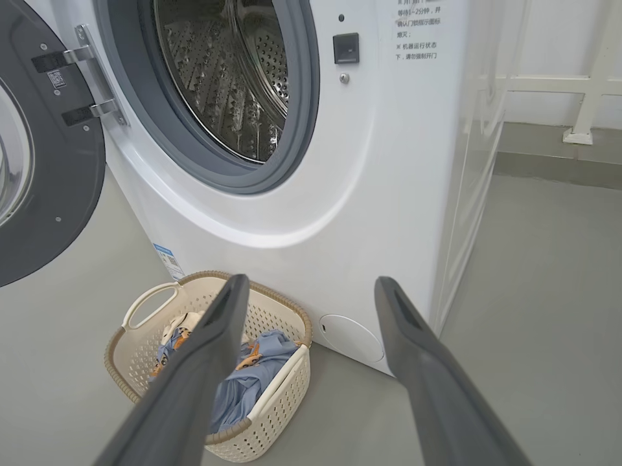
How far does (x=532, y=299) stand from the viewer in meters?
0.576

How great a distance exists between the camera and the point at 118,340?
1.529 feet

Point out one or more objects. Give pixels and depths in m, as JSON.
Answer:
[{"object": "steel drum", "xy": [224, 77], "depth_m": 0.540}, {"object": "basket", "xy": [146, 307], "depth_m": 0.514}, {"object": "white railing", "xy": [600, 85], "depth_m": 0.786}]

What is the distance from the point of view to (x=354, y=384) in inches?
19.54

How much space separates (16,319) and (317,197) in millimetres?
808

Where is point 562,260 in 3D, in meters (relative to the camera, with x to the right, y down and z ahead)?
(0.499, 0.055, 0.643)

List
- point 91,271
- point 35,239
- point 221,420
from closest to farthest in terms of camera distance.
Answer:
point 221,420
point 35,239
point 91,271

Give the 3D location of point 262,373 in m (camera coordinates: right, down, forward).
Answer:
(-0.063, 0.180, 0.407)

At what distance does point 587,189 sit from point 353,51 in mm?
871

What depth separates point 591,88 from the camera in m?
0.796

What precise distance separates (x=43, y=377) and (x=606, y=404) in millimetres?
915

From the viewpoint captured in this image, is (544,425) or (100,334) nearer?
(544,425)

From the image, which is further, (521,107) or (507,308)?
(521,107)

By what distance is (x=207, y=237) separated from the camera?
529 mm

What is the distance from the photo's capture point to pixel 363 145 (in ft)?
0.949

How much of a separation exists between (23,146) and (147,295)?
27.2cm

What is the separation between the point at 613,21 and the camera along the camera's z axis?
0.707 meters

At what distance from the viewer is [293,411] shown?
1.427ft
